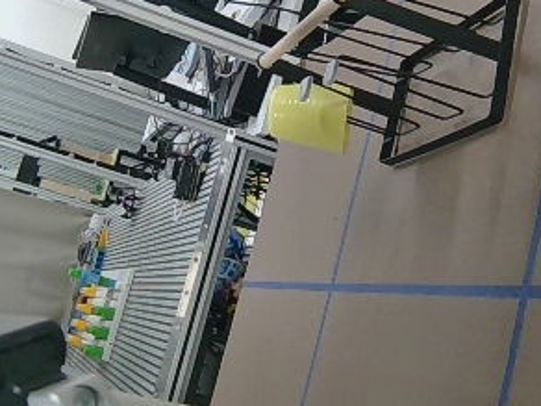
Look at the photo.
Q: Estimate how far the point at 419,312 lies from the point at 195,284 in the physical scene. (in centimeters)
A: 122.5 cm
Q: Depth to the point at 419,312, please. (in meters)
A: 0.819 m
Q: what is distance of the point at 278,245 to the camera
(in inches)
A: 51.3 in
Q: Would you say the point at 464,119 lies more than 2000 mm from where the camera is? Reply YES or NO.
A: NO
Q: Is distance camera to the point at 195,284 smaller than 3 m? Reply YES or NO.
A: YES
